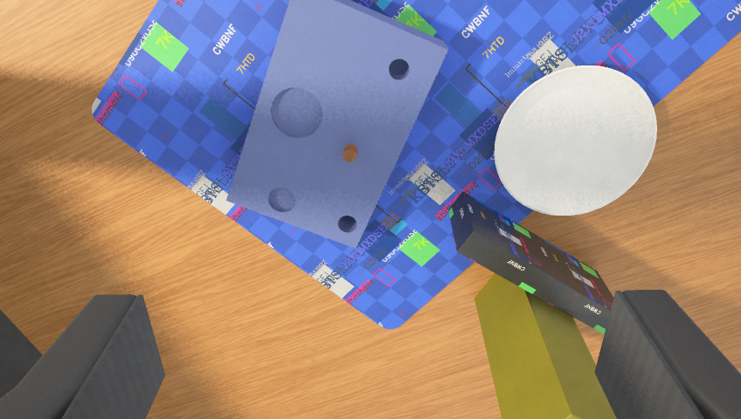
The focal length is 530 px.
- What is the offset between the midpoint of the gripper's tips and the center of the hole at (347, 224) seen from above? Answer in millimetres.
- 165 millimeters
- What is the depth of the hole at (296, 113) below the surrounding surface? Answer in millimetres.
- 6 millimeters
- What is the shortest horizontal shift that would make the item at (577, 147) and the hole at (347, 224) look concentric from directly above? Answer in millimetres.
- 212 millimeters
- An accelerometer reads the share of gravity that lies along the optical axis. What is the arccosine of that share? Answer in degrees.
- 27 degrees
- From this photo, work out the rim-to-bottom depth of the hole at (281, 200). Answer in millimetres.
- 7 millimeters
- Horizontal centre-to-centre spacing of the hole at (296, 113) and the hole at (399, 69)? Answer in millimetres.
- 91 millimeters
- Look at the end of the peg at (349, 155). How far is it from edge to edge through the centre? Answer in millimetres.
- 11 millimeters
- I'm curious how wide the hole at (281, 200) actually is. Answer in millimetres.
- 25 millimeters
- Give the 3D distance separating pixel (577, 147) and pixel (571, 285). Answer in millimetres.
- 124 millimeters
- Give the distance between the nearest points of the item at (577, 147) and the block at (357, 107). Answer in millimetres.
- 72 millimeters
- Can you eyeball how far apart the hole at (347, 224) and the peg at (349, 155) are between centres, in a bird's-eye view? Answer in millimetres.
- 72 millimeters
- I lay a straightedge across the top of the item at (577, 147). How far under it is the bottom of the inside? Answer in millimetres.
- 11 millimeters
